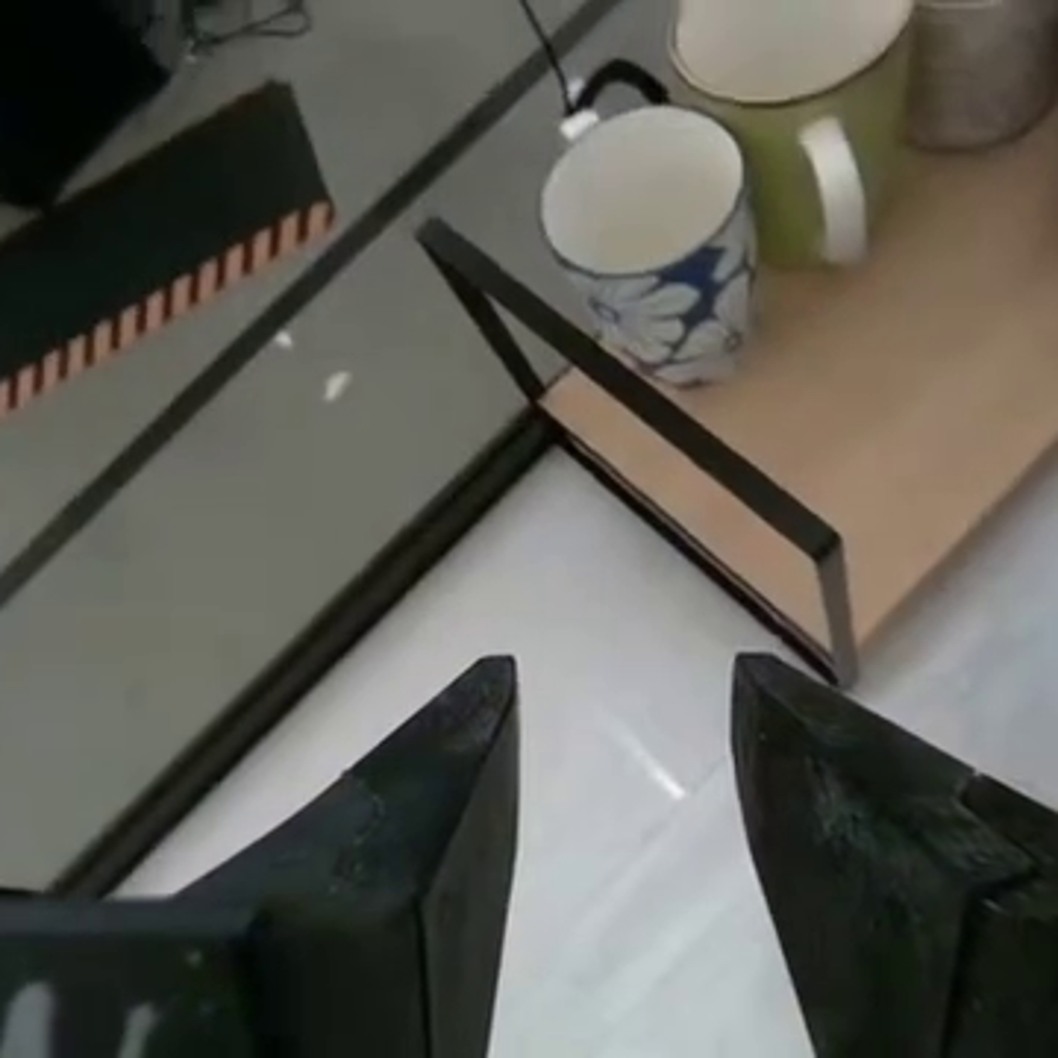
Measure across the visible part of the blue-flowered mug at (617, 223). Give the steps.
Actual size ~ 8.2 cm
Endpoints: (542, 223), (750, 223)
Size in the image = 750 - 542 = 208 px
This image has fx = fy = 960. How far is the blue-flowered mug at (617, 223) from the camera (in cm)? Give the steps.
Distance = focal length * actual size / size in the image = 960 * 8.2 / 208 = 37.8 cm
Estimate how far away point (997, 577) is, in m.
0.425
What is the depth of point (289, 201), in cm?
192.1
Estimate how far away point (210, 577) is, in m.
1.624
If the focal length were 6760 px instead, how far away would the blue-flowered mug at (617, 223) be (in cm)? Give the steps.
Distance = focal length * actual size / size in the image = 6760 * 8.2 / 208 = 266.5 cm
